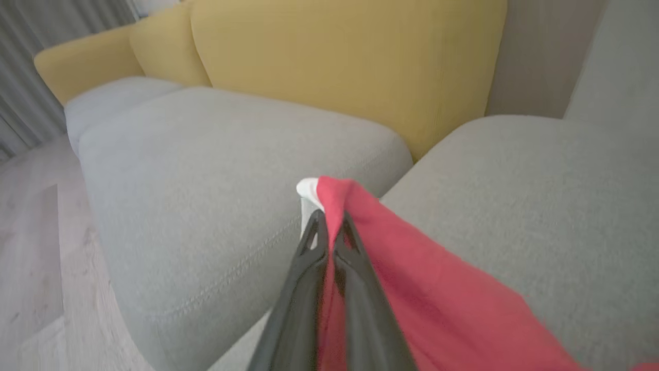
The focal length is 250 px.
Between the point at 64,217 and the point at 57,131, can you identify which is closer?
the point at 64,217

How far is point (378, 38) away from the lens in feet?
1.624

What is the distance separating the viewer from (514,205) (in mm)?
270

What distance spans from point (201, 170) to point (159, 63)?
1.519 metres

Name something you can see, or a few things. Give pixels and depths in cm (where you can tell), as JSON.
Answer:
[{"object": "wooden floor", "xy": [35, 258]}, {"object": "grey sofa seat", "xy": [540, 205], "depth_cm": 26.1}, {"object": "red garment", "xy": [428, 289]}]

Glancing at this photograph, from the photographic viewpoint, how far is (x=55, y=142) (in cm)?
205.2

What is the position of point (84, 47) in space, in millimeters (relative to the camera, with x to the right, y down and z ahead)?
(-1690, -1037, 1629)

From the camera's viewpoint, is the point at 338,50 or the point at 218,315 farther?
the point at 338,50

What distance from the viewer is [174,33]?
3.744ft

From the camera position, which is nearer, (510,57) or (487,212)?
(487,212)

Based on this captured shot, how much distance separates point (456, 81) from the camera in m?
0.496

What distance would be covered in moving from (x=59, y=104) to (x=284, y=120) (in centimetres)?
293.6

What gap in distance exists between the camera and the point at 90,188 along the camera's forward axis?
1.831 feet

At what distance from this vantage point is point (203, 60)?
112.1 cm

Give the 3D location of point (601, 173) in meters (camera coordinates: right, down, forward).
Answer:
(0.326, -0.029, 0.285)

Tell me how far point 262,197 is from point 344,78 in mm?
381

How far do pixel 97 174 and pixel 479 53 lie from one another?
896mm

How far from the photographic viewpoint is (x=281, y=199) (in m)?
0.387
